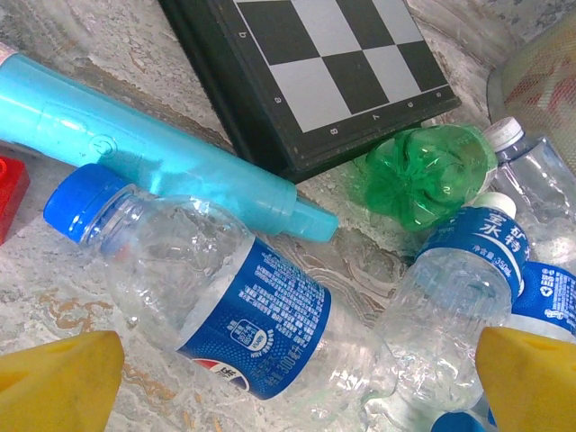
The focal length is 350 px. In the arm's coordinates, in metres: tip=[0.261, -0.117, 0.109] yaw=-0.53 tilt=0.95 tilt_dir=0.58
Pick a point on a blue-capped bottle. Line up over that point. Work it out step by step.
Blue-capped bottle: at (207, 292)
Spot straight below the gripper: (235, 350)
Offset right in the picture ≈ -0.013 m
Offset up in the picture ≈ 0.019 m
Picture right, in the arm's axes = (cos(yaw), sin(yaw)) = (cos(-0.53), sin(-0.53)) = (0.863, -0.506)
Picture up, in the arm's axes = (-sin(yaw), cos(yaw)) = (0.506, 0.863)
Move = offset right * picture right + offset up * picture up = -0.013 * (0.863, -0.506) + 0.019 * (0.506, 0.863) = (-0.002, 0.023) m
Target = tip + move = (0.261, -0.117) + (-0.002, 0.023) = (0.259, -0.094) m
Length of the move = sqrt((-0.002)^2 + 0.023^2) = 0.023 m
Lined up already (within 0.02 m)? 0.023 >= 0.02, so no
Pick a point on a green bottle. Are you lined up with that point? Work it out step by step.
Green bottle: at (427, 171)
Spot straight below the gripper: (235, 350)
Offset right in the picture ≈ 0.100 m
Offset up in the picture ≈ 0.093 m
Picture right, in the arm's axes = (cos(yaw), sin(yaw)) = (cos(-0.53), sin(-0.53)) = (0.863, -0.506)
Picture up, in the arm's axes = (-sin(yaw), cos(yaw)) = (0.506, 0.863)
Move = offset right * picture right + offset up * picture up = 0.100 * (0.863, -0.506) + 0.093 * (0.506, 0.863) = (0.133, 0.030) m
Target = tip + move = (0.261, -0.117) + (0.133, 0.030) = (0.394, -0.087) m
Length of the move = sqrt(0.133^2 + 0.030^2) = 0.136 m
Lined up (within 0.02 m)? 0.136 >= 0.02, so no
